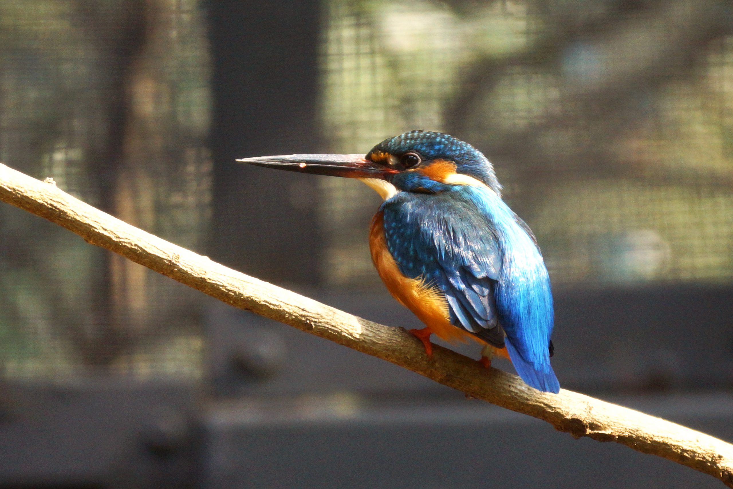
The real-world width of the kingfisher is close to 1.8 inches.
